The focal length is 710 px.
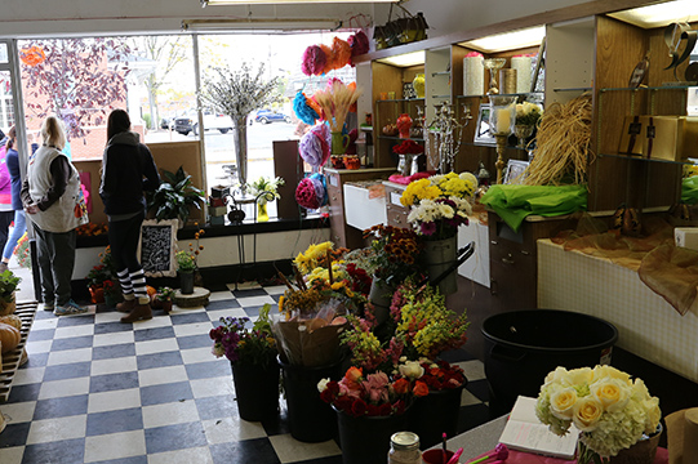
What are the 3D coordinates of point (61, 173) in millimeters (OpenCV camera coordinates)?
(-2631, -537, 6384)

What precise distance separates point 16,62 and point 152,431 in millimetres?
5062

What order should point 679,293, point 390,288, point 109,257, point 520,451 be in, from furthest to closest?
point 109,257 → point 390,288 → point 679,293 → point 520,451

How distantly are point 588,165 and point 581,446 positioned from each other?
2.86 metres

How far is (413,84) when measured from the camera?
746 centimetres

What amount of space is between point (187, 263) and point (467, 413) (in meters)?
3.61

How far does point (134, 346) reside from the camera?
5784 mm

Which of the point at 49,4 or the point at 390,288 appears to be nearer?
the point at 390,288

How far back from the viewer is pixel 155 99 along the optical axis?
7998 mm

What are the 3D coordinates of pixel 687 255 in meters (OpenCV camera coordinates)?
(1.61, 0.12, 3.55)

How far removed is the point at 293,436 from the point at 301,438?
0.06 m

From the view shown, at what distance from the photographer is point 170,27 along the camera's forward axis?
771 centimetres

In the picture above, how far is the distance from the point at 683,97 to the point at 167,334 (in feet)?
14.0

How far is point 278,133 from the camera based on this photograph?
27.9 feet

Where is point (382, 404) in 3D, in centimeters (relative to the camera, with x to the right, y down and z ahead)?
(15, 79, 328)

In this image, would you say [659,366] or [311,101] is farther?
[311,101]

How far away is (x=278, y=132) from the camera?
851cm

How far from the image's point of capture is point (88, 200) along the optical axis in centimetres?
735

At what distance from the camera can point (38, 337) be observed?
6.07 metres

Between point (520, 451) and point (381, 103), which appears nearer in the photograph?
point (520, 451)

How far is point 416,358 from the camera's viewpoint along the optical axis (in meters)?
3.69

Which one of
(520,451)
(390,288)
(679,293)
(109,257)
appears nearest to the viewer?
(520,451)

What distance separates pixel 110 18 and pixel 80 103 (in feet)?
3.24
